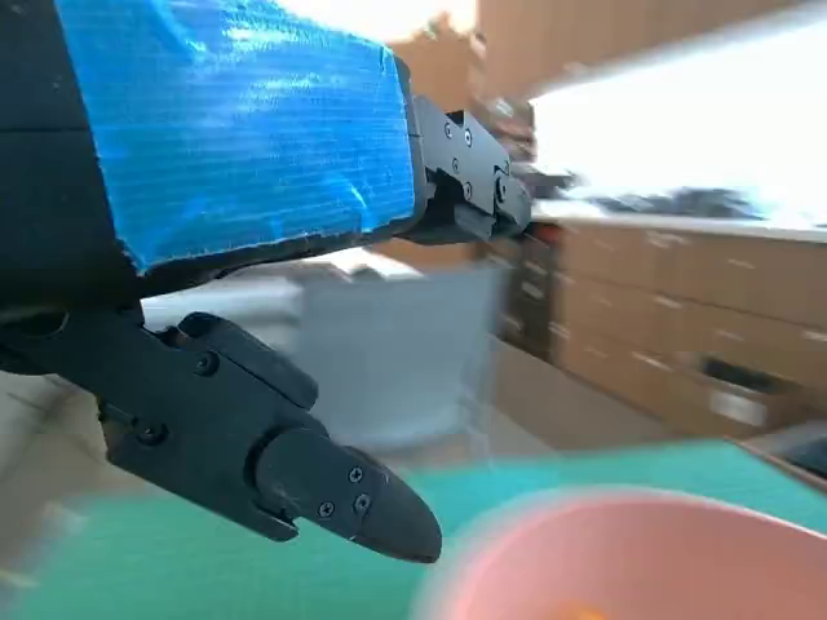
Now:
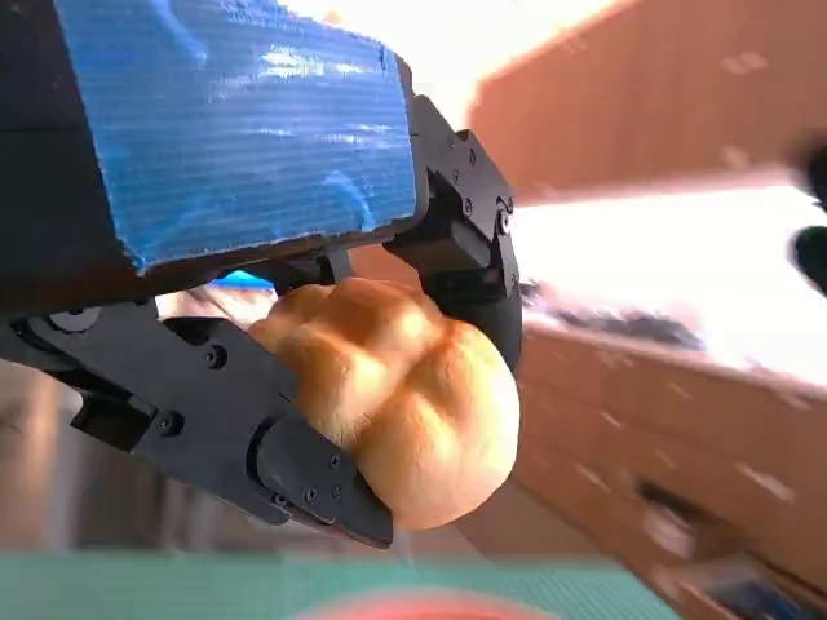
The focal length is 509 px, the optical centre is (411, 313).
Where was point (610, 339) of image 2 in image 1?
[658, 218]
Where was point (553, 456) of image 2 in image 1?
[610, 346]
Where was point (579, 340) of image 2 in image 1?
[625, 224]
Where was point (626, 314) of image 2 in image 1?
[672, 191]
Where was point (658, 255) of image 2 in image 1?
[704, 121]
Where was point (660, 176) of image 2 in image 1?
[704, 29]
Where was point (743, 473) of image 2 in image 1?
[814, 337]
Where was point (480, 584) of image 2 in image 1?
[595, 474]
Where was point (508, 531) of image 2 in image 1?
[574, 422]
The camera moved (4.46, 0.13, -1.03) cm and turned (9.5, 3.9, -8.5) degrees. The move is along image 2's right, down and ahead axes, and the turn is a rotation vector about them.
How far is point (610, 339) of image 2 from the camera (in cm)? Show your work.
In image 1: (658, 218)
Lens distortion: small
Corrected for the turn = (658, 218) rotated by (-9.5, -3.9, 8.5) degrees = (619, 338)
Parallax in x = 619 - 610 = 9 px, too small to triangulate
Estimated depth ~ 227.5 cm
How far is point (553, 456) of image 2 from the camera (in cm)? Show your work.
In image 1: (610, 346)
Lens distortion: small
Corrected for the turn = (610, 346) rotated by (-9.5, -3.9, 8.5) degrees = (563, 457)
Parallax in x = 563 - 553 = 10 px
Pixels from centre = 563 - 411 = 152 px
Depth = (focal length * move right - pixels from centre * move ahead) / parallax = (509 * 4.46 - 152 * (-1.03)) / 10 = (2270.14 - (-156.56)) / 10 = 2426.7 / 10 = 242.7 cm
